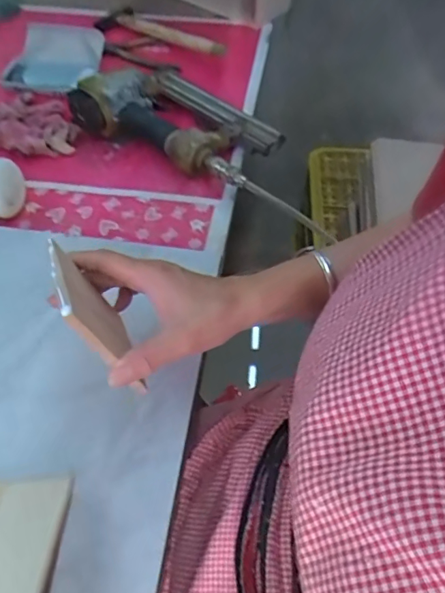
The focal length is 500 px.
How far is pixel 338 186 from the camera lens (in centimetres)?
115.1

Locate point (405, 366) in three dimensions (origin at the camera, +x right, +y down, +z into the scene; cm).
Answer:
(7.9, 3.0, 21.9)

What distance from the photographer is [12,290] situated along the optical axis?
1.640 feet

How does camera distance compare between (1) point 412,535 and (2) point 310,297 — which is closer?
(1) point 412,535

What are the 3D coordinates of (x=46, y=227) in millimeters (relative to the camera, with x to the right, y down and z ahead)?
(-198, -78, 560)

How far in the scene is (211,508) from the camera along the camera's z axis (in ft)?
1.447

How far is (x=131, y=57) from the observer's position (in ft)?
2.477

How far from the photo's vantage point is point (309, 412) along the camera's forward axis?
245mm

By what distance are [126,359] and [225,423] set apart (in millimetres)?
177

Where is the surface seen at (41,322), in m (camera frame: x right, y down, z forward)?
(-0.172, 0.025, 0.474)

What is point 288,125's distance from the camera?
1715 mm

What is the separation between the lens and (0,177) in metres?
0.579

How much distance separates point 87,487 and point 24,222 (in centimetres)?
30.3

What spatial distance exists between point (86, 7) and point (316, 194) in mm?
600

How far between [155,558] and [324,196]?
0.920m

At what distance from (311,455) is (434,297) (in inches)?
3.56

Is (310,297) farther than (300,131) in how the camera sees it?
No

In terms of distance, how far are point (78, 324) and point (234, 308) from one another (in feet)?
0.392

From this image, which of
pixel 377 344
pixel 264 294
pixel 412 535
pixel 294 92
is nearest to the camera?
pixel 412 535

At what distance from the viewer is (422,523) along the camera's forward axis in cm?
18.1

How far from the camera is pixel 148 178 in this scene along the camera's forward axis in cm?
59.1

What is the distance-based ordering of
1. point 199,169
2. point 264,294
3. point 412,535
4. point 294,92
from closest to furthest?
point 412,535
point 264,294
point 199,169
point 294,92

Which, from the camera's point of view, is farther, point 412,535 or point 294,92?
point 294,92
